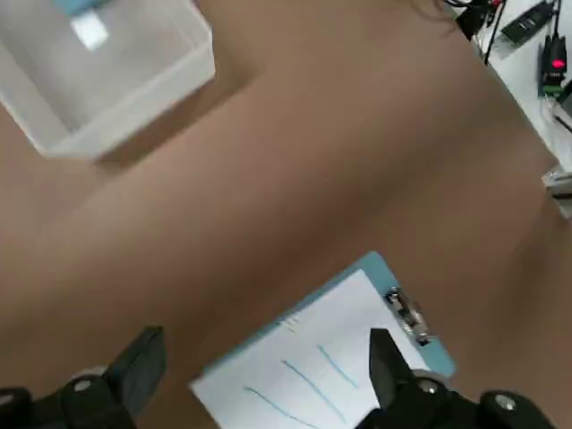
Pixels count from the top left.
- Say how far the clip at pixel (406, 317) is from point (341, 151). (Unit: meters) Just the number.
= 0.26
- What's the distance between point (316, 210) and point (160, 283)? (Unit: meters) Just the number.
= 0.25
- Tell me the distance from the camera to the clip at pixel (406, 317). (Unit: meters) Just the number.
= 0.51
